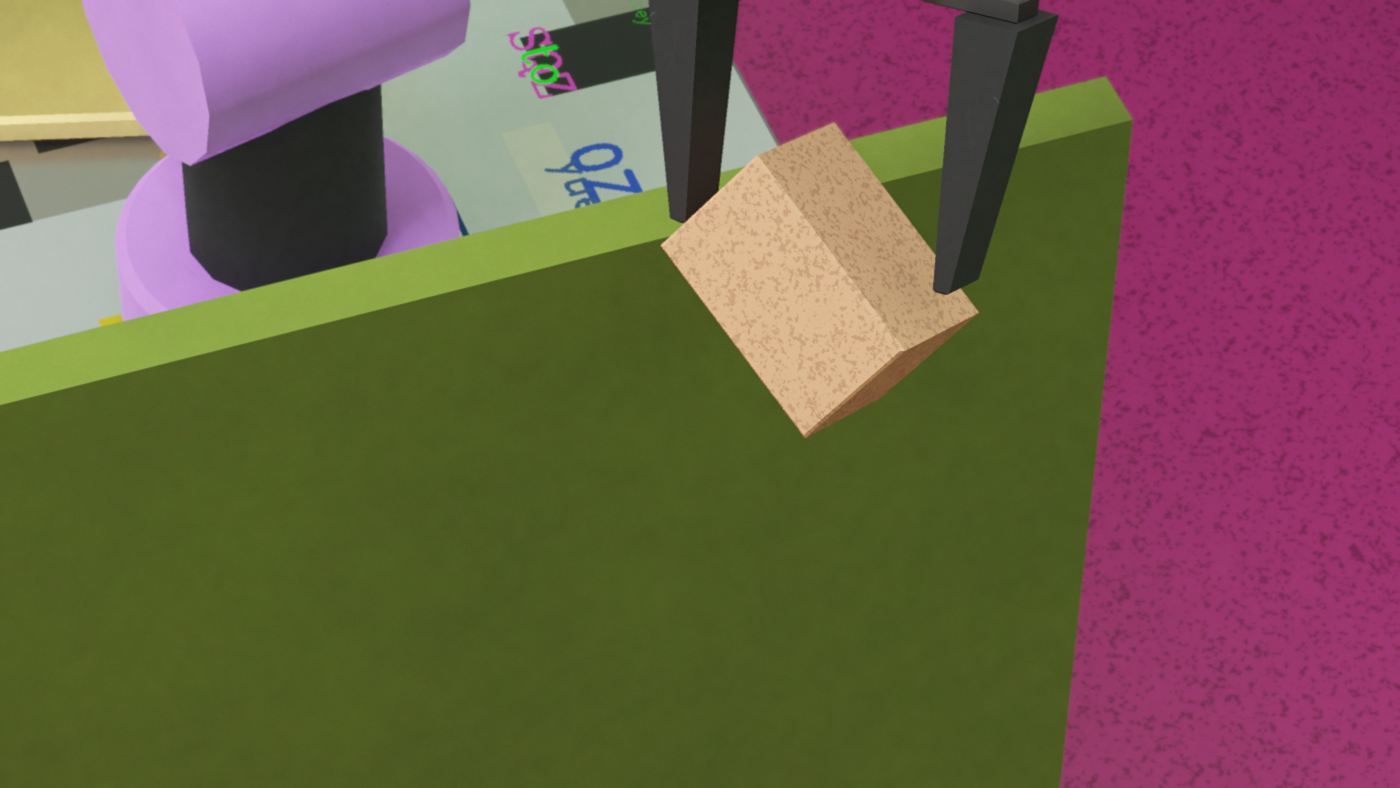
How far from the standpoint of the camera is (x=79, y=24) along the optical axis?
1.800m

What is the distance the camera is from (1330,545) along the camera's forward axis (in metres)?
2.682

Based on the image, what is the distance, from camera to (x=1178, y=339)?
278.8 cm

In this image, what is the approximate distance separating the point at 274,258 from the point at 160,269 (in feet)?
0.154

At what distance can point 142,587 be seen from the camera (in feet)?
4.744

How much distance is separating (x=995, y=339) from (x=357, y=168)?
0.256 m

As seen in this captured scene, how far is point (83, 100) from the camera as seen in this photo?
1772 millimetres

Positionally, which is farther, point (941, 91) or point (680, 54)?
point (941, 91)

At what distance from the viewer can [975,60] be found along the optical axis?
1282 millimetres

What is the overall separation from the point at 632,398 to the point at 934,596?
0.168 metres

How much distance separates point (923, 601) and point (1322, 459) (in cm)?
117.2

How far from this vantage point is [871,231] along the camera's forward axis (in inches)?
52.32

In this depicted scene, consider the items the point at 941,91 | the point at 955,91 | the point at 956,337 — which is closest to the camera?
the point at 955,91

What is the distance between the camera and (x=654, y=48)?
1.336 meters

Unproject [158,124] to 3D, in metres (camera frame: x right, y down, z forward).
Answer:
(-0.178, -0.089, 1.615)

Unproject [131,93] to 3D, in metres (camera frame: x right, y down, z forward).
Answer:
(-0.189, -0.100, 1.625)

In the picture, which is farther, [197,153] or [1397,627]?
[1397,627]

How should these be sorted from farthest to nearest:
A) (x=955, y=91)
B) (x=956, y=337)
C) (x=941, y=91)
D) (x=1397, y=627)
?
1. (x=941, y=91)
2. (x=1397, y=627)
3. (x=956, y=337)
4. (x=955, y=91)

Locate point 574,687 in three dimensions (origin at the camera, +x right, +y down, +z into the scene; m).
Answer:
(-0.040, 0.093, 1.553)

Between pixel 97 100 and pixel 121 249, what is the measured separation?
10.1 cm

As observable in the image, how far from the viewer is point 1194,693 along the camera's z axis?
2608mm

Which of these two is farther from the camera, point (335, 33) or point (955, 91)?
point (335, 33)

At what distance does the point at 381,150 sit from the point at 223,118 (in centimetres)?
9.9
